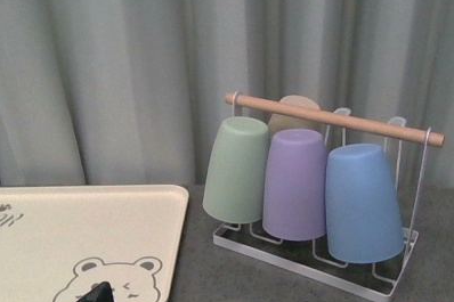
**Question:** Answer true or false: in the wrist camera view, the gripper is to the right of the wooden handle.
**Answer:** False.

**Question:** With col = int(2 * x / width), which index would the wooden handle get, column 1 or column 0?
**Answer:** Column 1.

